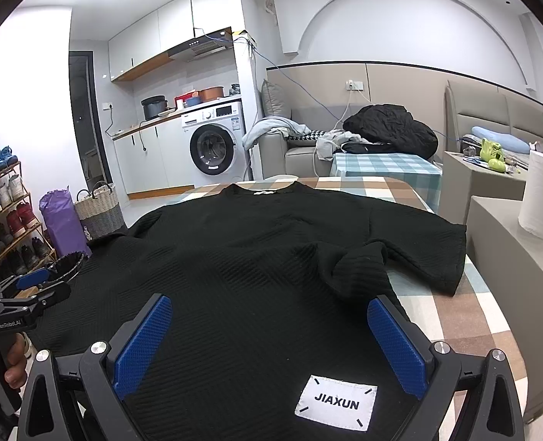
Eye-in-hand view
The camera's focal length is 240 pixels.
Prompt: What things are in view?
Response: A large black cloth with a white label, blue-tipped gripper fingers, a washing machine, white cabinets, a shoe rack, bags, a bench seat and a checked cloth are in view.

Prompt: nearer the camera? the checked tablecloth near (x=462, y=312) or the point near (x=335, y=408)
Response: The point near (x=335, y=408).

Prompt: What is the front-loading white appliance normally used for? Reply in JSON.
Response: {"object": "washing machine", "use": "washing clothes"}

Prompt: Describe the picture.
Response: A gripper with blue-padded fingers is over a large black cloth spread out in a bright room, with a kitchen area and washing machine at the back left and padded seating at the back right.

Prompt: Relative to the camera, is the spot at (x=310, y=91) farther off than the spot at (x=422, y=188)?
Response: Yes.

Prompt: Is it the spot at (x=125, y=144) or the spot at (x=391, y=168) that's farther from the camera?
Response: The spot at (x=125, y=144).

